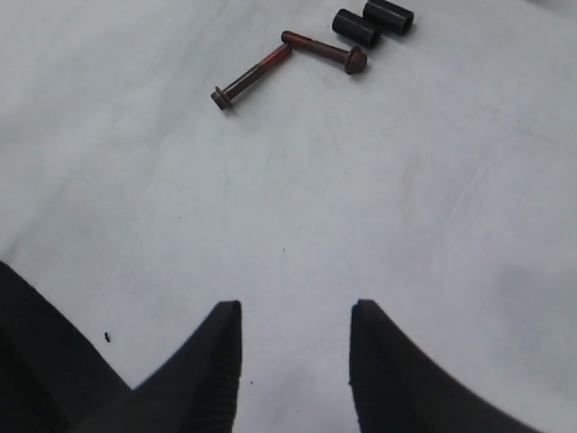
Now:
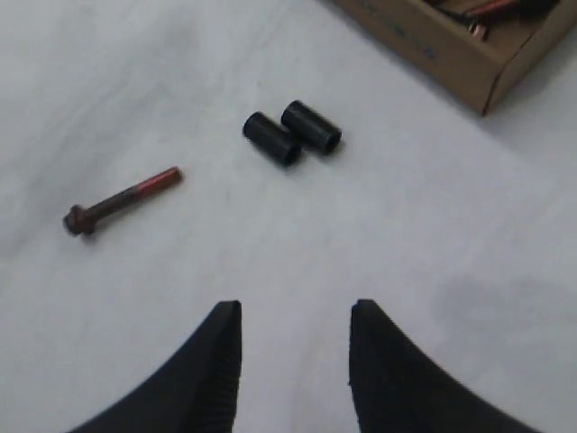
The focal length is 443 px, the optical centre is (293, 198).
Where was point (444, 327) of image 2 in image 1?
[512, 142]
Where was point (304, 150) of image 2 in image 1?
[383, 35]
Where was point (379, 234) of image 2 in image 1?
[452, 85]
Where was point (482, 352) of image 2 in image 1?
[544, 154]
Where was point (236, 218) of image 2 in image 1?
[334, 92]
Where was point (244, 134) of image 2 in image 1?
[333, 30]
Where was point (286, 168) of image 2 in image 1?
[370, 50]
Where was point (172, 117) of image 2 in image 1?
[271, 26]
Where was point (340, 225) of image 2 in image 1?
[420, 84]
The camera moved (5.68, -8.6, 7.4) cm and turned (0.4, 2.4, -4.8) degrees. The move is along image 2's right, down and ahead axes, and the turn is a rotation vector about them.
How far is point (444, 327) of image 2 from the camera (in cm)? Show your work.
Match in image 1: (512, 142)
Lens distortion: small
Corrected for the turn = (512, 142) rotated by (-0.4, -2.4, 4.8) degrees = (493, 164)
Parallax in y = 164 - 327 = -163 px
Pixels from centre = 164 - 198 = -34 px
Depth = (focal length * move down - pixels from centre * move ahead) / parallax = (443 * (-8.6) - (-34) * 7.4) / (-163) = (-3809.8 - (-251.6)) / (-163) = -3558.2 / (-163) = 21.8 cm
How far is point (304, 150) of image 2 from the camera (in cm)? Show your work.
Match in image 1: (383, 35)
Lens distortion: small
Corrected for the turn = (383, 35) rotated by (-0.4, -2.4, 4.8) degrees = (377, 47)
Parallax in y = 47 - 150 = -103 px
Pixels from centre = 47 - 198 = -151 px
Depth = (focal length * move down - pixels from centre * move ahead) / parallax = (443 * (-8.6) - (-151) * 7.4) / (-103) = (-3809.8 - (-1117.4)) / (-103) = -2692.4 / (-103) = 26.1 cm
